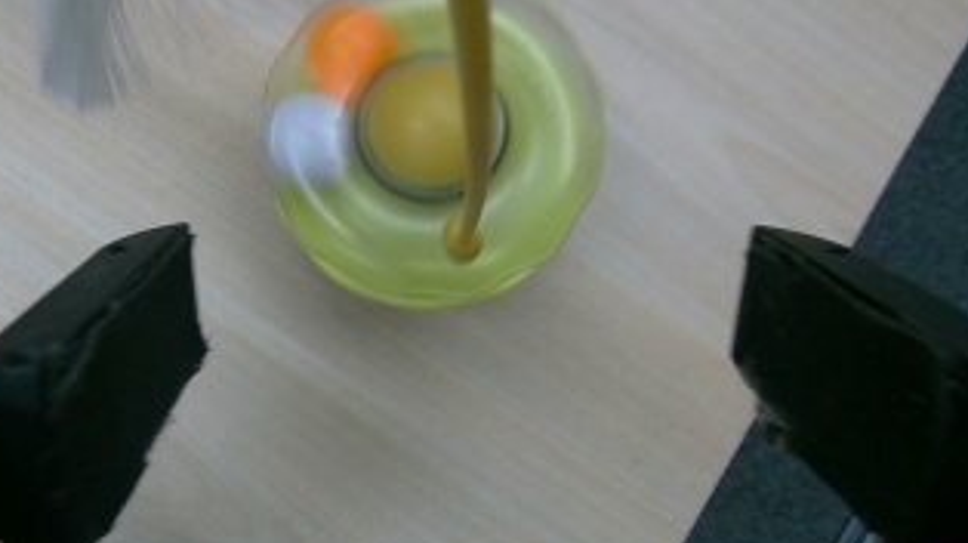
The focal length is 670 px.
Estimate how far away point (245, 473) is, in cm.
20.4
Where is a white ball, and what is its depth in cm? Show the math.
Position in the image: (306, 131)
Edge pixels: (308, 94), (308, 183)
Size in pixels = 183 − 94 = 89 px
Actual size ≈ 2.2 cm
Depth = focal length × actual size / size in pixels = 670 × 2.2 / 89 = 16.6 cm
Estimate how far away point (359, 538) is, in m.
0.206
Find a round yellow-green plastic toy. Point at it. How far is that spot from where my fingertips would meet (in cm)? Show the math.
Where the fingertips would meet: at (462, 254), depth ≈ 11.2 cm
Round yellow-green plastic toy: at (368, 208), depth ≈ 16.2 cm
Forward = object depth − fingertip depth = 16.2 − 11.2 = 5.0 cm
Right of the fingertips ≈ -1.9 cm
Down from the fingertips ≈ -0.8 cm
Total distance = √(forward² + right² + down²) = √(5.0² + (-1.9)² + (-0.8)²) = 5.4 cm
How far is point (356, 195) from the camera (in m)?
0.162
